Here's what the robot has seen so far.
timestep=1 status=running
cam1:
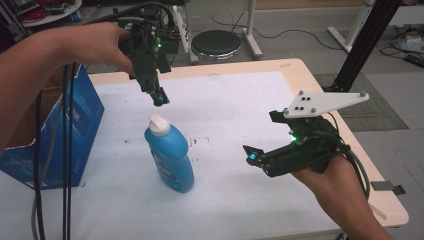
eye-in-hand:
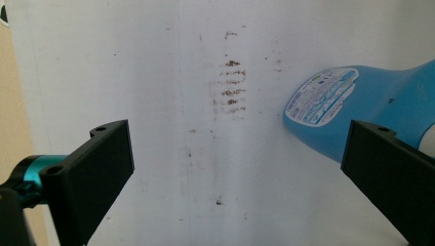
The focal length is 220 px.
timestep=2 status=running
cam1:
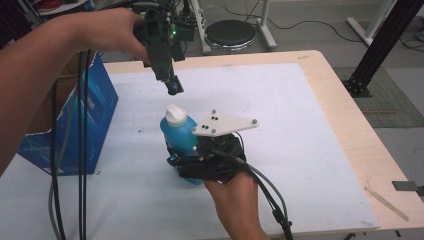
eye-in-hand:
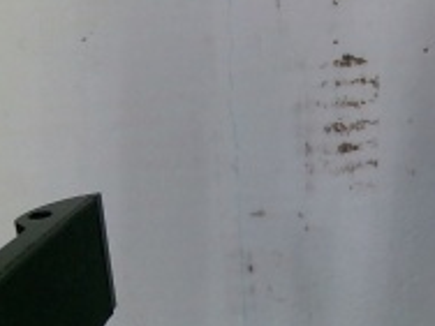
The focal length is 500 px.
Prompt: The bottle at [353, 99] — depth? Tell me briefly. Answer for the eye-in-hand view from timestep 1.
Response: 15.4 centimeters.

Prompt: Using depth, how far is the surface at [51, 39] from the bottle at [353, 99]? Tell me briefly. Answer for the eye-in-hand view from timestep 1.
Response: approx 32.5 centimeters

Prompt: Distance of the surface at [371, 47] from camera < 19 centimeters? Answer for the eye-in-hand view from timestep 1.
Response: No

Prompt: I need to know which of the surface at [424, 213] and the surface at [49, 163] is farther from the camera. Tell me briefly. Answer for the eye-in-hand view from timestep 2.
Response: It's the surface at [49, 163].

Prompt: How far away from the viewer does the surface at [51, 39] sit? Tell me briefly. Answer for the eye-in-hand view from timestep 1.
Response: Roughly 26.5 centimeters.

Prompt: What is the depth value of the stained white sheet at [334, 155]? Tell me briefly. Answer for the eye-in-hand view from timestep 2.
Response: Around 26.6 centimeters.

